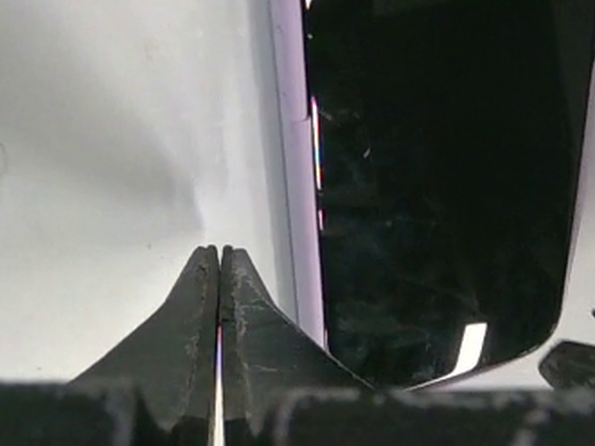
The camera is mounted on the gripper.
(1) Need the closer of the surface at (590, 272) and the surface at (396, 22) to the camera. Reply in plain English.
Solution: The surface at (396, 22), I think.
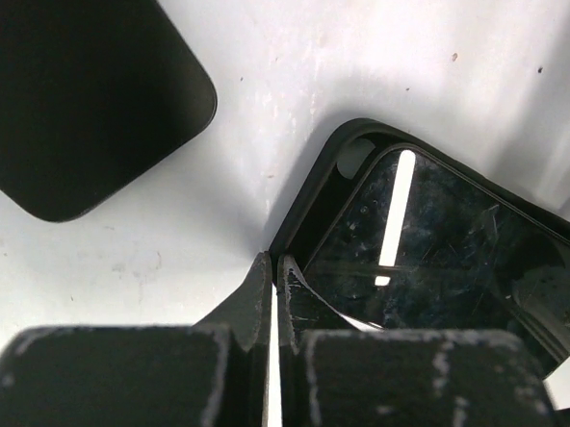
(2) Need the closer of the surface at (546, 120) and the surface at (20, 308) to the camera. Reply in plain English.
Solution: The surface at (20, 308), I think.
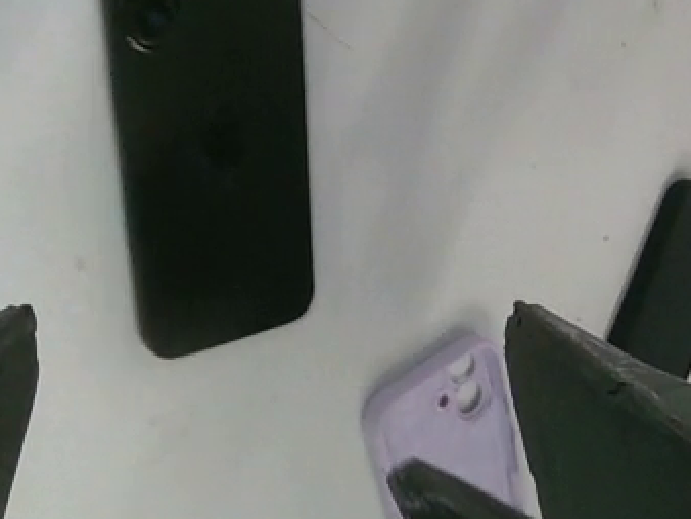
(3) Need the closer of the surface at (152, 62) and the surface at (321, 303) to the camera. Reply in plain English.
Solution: The surface at (152, 62), I think.
